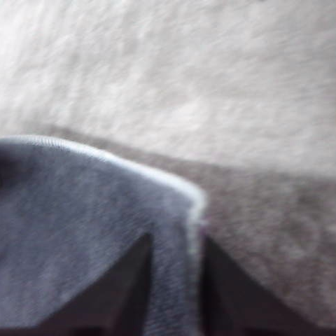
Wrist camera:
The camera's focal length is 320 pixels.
Operator: Camera distance of the spot at [263, 302]? (in centimetres) A rough figure will do. Leave out the unit.
Robot: 8
Operator: What's the z-distance of the cloth at [82, 224] from the camera? (in centimetres) A rough figure will do. Leave out the unit.
Robot: 19
Operator: What's the spatial distance between the spot at [6, 62] and the cloth at [82, 224]? (in centimetres) A rough figure will do. Leave out the unit.
Robot: 30
Operator: Can you estimate how far the spot at [96, 308] is from the spot at [91, 29]? (in centimetres) A rough figure will do. Leave out the unit.
Robot: 23
Operator: How much distance separates the camera from the spot at [91, 29]? (in centimetres) A rough figure will do. Leave out the unit.
Robot: 25
